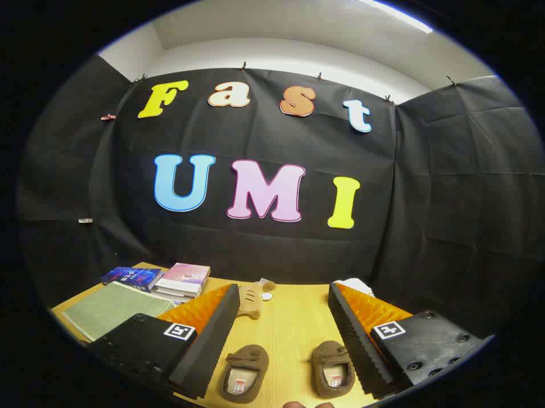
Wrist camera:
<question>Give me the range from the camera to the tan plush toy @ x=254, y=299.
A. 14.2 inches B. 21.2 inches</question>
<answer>B. 21.2 inches</answer>
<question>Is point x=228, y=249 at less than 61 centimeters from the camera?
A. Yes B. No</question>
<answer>B. No</answer>
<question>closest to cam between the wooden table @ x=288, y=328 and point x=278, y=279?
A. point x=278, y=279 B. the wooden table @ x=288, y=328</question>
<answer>B. the wooden table @ x=288, y=328</answer>
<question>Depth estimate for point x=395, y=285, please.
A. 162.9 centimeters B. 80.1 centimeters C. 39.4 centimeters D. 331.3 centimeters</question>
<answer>B. 80.1 centimeters</answer>
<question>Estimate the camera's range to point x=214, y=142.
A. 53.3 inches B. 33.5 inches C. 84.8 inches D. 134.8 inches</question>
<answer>B. 33.5 inches</answer>
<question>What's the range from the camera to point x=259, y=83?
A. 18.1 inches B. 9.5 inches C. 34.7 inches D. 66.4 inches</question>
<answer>C. 34.7 inches</answer>
